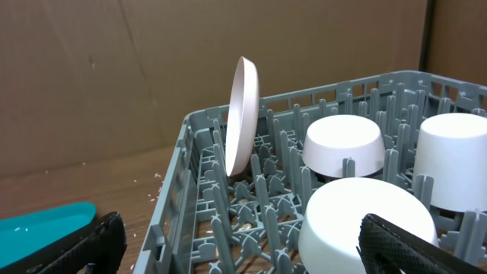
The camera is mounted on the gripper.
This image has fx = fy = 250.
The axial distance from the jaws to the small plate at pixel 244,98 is 22.1 centimeters.
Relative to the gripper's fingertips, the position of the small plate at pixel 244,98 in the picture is higher.
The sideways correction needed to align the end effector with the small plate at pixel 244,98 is 0.2 centimeters to the right.
